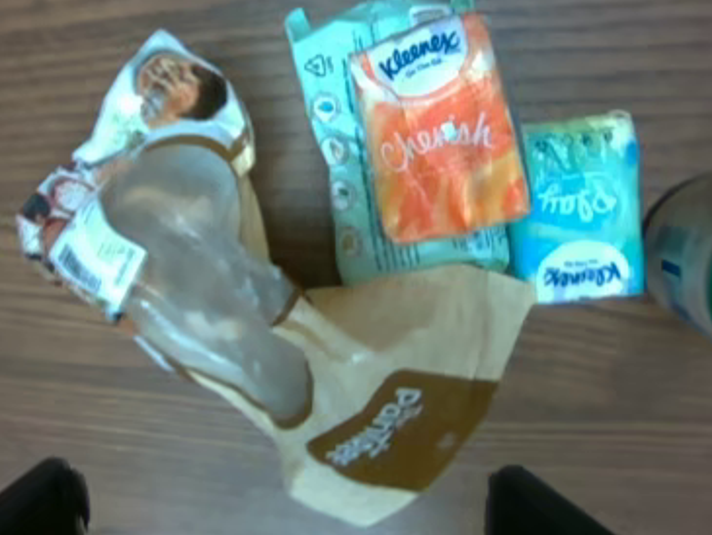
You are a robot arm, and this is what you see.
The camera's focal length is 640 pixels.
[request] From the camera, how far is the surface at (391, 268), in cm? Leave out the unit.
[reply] 25.6
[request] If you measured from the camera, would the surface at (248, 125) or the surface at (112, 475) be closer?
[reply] surface at (248, 125)
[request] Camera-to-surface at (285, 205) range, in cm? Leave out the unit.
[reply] 29.0
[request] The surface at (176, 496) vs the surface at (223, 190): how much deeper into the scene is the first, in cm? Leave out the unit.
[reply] 9.6
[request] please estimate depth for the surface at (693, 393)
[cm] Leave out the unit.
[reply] 30.3
